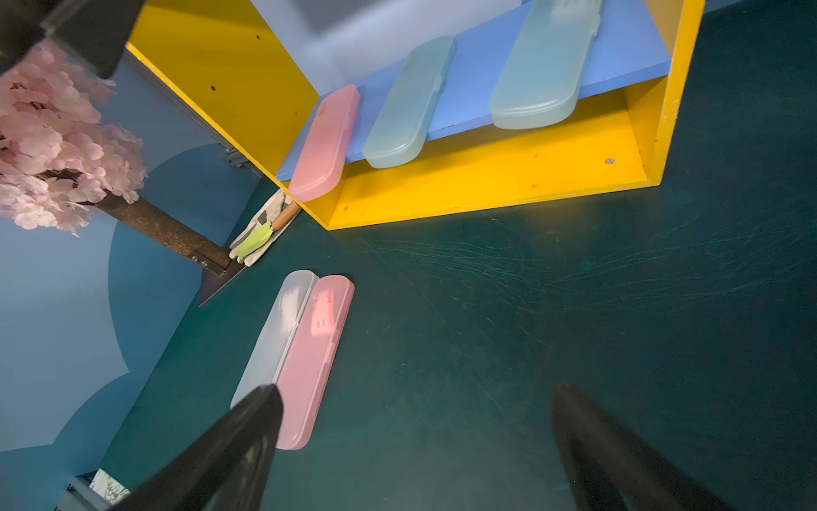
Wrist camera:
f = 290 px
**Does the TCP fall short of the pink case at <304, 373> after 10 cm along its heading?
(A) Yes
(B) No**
(A)

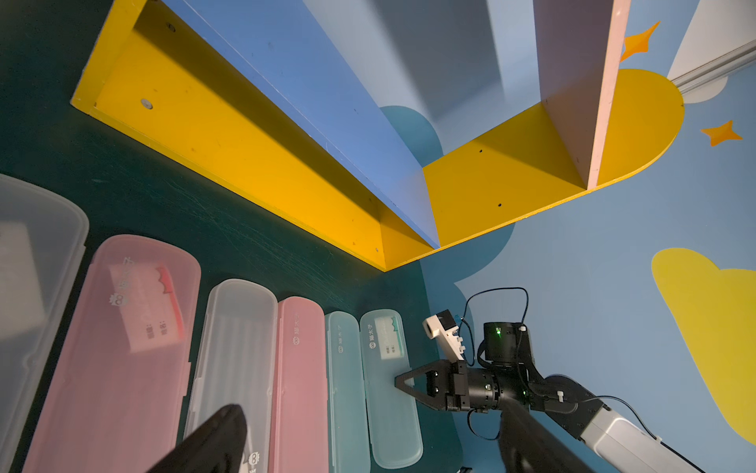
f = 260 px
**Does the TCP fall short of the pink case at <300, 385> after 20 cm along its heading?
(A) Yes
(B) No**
(B)

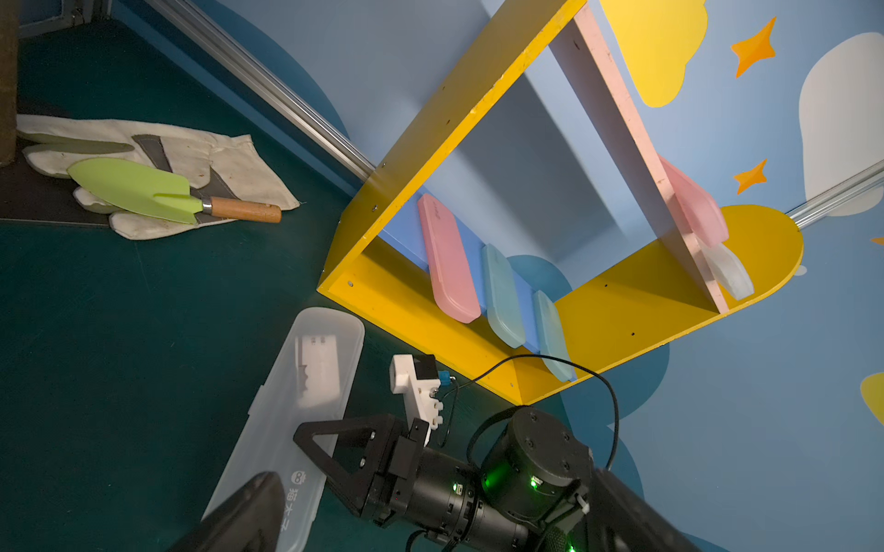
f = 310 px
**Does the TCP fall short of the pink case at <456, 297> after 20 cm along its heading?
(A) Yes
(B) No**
(A)

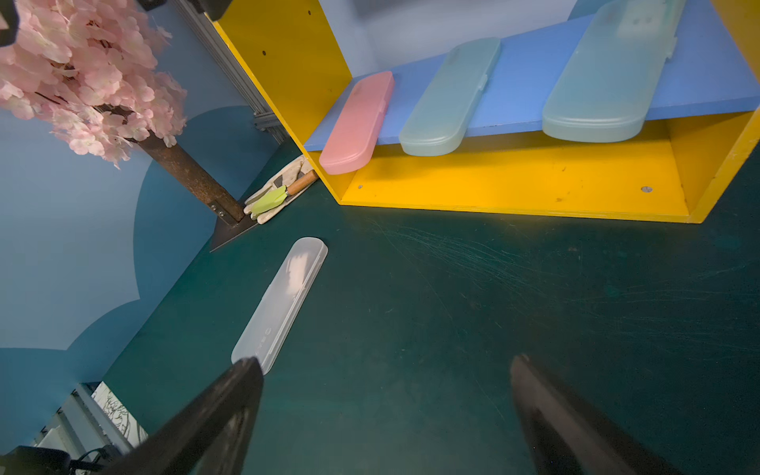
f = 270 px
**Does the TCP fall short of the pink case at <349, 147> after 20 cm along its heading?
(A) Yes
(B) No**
(A)

